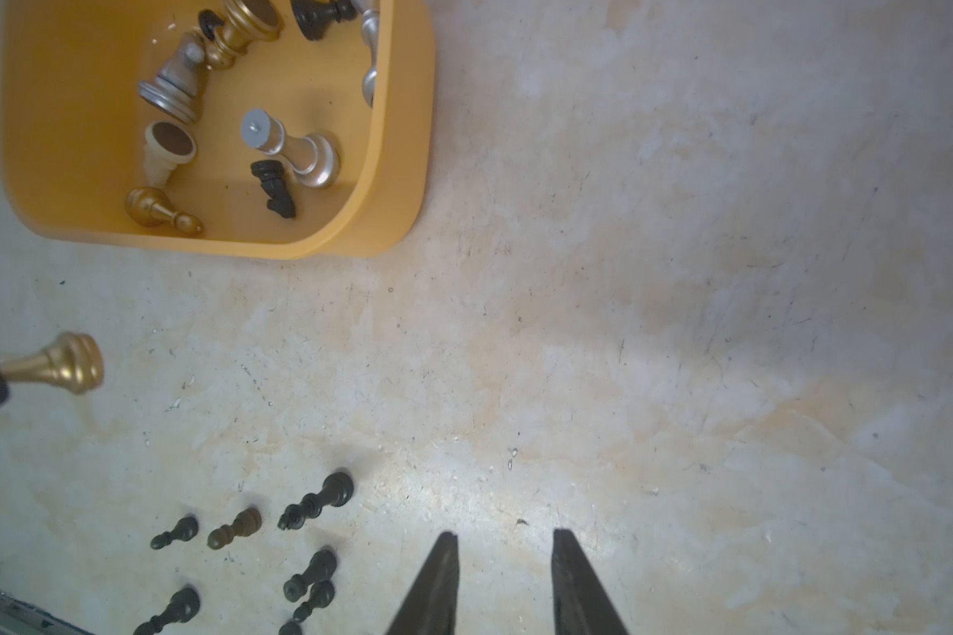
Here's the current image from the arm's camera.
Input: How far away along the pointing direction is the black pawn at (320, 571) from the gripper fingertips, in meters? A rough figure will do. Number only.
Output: 0.07
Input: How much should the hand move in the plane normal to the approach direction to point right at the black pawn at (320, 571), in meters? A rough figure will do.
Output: 0.12 to the left, 0.14 down
